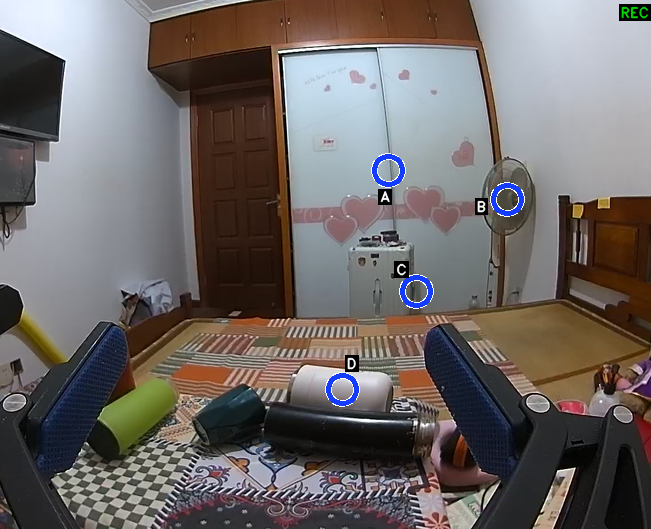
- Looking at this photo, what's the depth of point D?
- approx. 45 centimetres
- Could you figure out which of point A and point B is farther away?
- point A
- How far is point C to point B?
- approx. 89 centimetres
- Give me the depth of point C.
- approx. 235 centimetres
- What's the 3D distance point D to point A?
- approx. 200 centimetres
